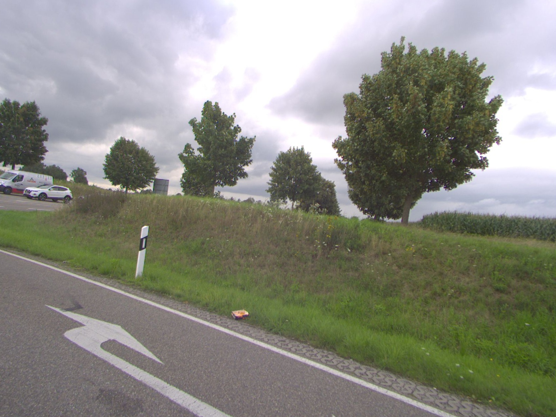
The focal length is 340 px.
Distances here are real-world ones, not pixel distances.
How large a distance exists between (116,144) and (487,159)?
57.1 m

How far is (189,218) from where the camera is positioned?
11231mm

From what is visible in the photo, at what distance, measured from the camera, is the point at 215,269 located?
27.6 ft

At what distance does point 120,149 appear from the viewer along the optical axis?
193 feet

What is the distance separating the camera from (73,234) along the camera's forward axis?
11752 millimetres

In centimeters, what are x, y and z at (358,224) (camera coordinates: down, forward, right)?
(42, 910, 210)

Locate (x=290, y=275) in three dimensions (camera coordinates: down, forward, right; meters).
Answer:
(1.48, 7.89, 0.28)

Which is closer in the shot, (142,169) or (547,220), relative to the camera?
(547,220)

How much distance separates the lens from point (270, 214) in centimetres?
1001

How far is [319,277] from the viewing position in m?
7.57

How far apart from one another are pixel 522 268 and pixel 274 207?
6556 mm

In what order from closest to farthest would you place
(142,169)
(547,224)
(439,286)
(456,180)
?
(439,286) → (456,180) → (547,224) → (142,169)

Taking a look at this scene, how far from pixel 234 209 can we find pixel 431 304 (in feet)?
23.3

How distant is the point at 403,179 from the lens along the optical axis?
20.0 meters

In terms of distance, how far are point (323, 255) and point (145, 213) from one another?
23.9ft

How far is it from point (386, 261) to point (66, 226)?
11592 mm

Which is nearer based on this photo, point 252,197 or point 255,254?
point 255,254

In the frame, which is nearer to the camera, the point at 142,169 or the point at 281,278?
the point at 281,278

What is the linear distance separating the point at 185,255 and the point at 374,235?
4.91m

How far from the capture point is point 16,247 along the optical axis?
8229 mm

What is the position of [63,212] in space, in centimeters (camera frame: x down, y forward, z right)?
(17, 1500, -962)

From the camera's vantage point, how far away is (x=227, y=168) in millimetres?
18752

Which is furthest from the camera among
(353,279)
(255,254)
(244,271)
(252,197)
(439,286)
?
(252,197)
